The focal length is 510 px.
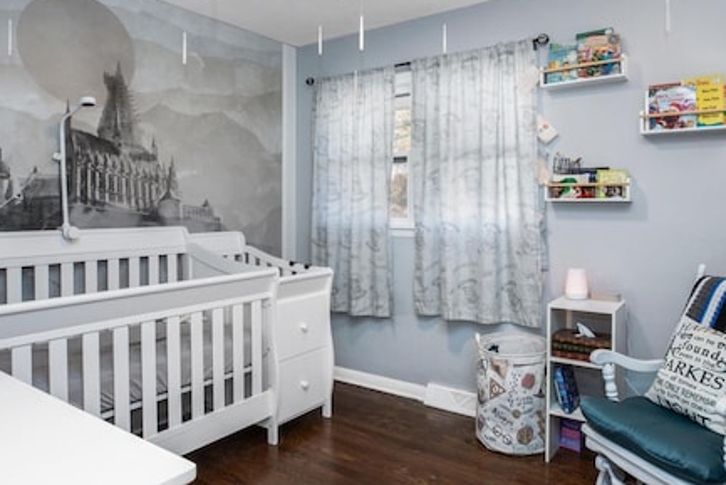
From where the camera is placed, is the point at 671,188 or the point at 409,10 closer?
the point at 671,188

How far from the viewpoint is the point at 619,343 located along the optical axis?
238 centimetres

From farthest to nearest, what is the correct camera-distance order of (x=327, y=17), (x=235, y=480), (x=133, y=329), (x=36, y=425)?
(x=327, y=17) → (x=133, y=329) → (x=235, y=480) → (x=36, y=425)

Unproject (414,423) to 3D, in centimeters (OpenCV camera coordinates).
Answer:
(29, 100, 282)

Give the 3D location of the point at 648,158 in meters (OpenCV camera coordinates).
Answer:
(1.40, -0.41, 2.41)

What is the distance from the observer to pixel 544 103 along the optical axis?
271 centimetres

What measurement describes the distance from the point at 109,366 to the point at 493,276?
1.92 m

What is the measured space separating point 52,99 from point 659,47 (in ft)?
9.69

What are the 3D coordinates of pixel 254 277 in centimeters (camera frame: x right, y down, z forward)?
(-51, 17, 245)

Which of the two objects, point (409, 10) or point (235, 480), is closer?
point (235, 480)

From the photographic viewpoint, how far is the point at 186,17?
3113 millimetres

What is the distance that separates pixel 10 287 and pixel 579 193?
8.97 feet

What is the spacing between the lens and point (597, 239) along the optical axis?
2.57 meters

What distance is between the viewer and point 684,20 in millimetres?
2310

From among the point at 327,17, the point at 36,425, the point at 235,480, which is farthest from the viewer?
the point at 327,17

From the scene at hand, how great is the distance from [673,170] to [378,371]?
2.12 m

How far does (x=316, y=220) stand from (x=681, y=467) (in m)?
2.59

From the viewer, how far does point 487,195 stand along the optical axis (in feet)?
9.36

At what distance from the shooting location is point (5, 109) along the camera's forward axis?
2.45 m

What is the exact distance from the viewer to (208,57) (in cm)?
323

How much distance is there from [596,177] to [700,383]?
1136mm

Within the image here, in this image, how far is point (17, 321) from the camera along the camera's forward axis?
172cm
